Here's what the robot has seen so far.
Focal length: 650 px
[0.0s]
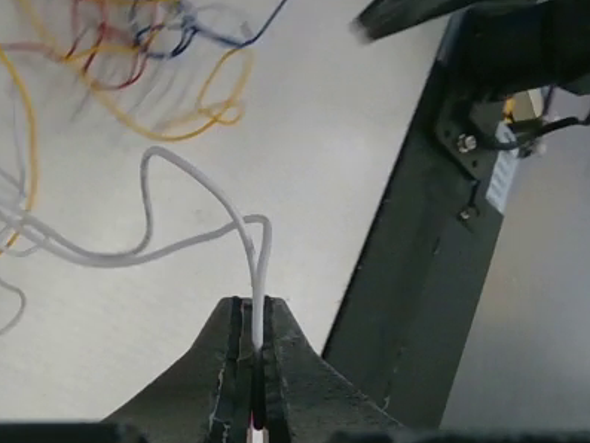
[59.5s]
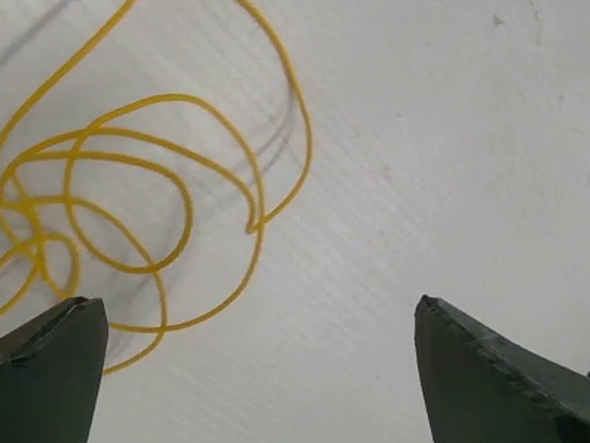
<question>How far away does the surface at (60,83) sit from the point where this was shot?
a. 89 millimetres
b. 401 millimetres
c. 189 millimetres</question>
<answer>c</answer>
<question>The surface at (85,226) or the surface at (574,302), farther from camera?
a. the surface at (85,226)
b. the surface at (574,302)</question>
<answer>b</answer>
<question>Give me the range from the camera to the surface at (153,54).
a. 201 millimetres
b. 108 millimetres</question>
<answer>a</answer>
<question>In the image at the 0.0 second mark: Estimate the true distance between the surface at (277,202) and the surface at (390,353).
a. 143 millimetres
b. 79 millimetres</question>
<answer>a</answer>
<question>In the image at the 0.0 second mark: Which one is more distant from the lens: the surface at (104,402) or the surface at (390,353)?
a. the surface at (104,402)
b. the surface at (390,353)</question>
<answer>b</answer>
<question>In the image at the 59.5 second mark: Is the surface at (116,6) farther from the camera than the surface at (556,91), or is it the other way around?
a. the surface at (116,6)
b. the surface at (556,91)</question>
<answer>b</answer>
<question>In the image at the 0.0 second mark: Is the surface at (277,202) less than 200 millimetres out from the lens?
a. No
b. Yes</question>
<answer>a</answer>
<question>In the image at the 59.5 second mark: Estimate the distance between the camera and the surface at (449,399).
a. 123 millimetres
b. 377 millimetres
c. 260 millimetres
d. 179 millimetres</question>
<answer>a</answer>
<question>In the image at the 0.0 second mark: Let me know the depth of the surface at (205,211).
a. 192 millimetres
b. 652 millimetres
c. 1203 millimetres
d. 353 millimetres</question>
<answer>d</answer>
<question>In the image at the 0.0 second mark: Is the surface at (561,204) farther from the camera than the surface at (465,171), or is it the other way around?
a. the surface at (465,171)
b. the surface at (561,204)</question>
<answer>b</answer>
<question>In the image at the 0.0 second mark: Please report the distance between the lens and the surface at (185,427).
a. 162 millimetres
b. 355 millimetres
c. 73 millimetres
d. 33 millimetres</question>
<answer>c</answer>
